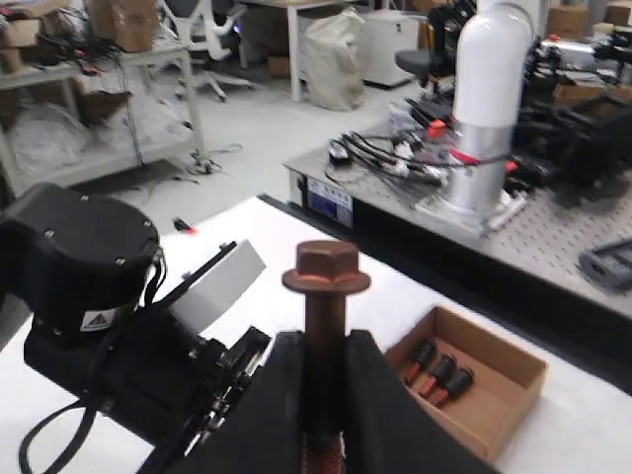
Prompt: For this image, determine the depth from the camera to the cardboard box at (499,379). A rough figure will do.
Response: 0.59 m

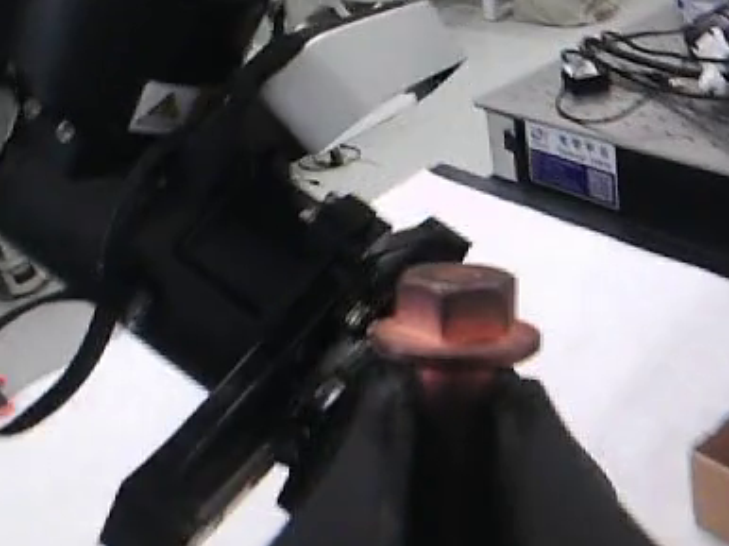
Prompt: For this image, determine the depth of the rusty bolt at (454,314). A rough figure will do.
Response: 0.10 m

